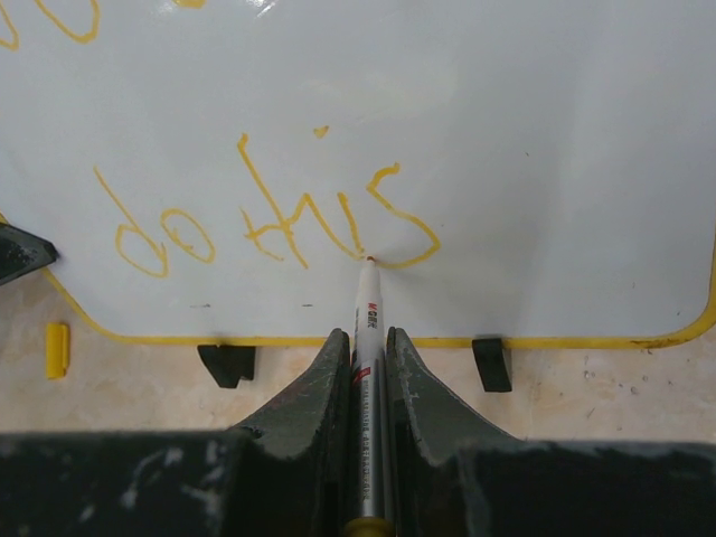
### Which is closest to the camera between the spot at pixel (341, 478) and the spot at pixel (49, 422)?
the spot at pixel (341, 478)

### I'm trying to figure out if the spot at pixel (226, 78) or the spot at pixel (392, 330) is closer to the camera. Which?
the spot at pixel (392, 330)

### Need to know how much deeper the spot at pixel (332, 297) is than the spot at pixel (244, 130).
4.1 centimetres

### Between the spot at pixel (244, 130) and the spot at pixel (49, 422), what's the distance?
30.0 centimetres

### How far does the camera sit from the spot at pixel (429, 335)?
22.3 centimetres

